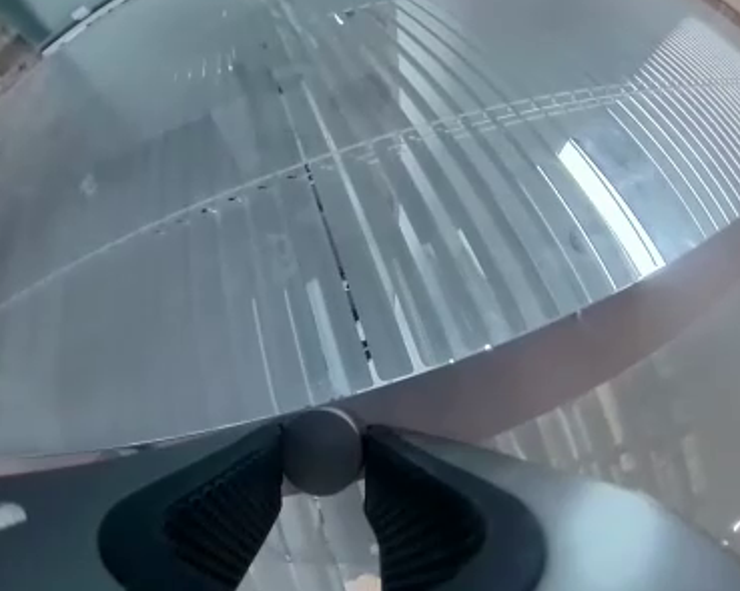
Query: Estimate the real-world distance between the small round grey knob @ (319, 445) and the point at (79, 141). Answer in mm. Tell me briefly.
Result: approx 468 millimetres
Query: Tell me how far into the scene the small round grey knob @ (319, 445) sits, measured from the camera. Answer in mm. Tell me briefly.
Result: The camera is 100 millimetres from the small round grey knob @ (319, 445).
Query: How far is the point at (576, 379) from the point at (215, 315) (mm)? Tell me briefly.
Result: Around 183 millimetres, point to point.
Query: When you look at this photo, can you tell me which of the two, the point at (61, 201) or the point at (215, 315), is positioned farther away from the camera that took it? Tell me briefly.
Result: The point at (61, 201), by depth.
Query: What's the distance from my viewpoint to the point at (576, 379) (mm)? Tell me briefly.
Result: Estimated at 116 millimetres.
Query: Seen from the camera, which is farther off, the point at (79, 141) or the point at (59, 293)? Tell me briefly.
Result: My answer is the point at (79, 141).
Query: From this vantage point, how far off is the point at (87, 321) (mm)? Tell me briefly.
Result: Its depth is about 166 millimetres.
